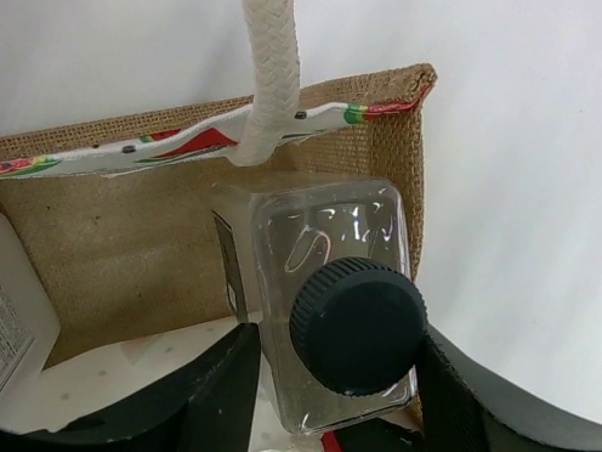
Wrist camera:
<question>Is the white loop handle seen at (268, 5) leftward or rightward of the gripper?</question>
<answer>left</answer>
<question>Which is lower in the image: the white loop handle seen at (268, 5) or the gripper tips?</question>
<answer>the gripper tips</answer>
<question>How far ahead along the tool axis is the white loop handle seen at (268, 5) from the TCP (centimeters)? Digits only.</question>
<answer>1.7</answer>
